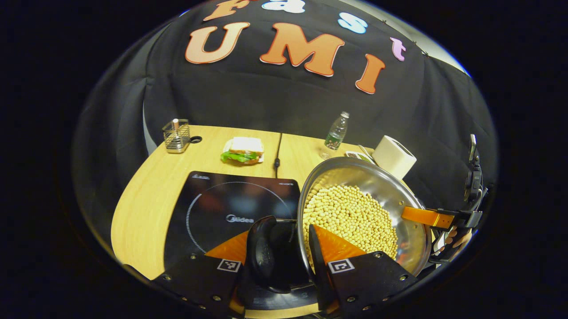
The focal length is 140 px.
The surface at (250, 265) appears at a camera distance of 6.9 centimeters.
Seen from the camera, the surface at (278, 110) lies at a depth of 69.9 centimeters.
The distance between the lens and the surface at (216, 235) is 19.4 centimeters.
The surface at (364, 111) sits 71.9 centimeters from the camera.
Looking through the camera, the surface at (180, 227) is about 18.0 centimeters away.
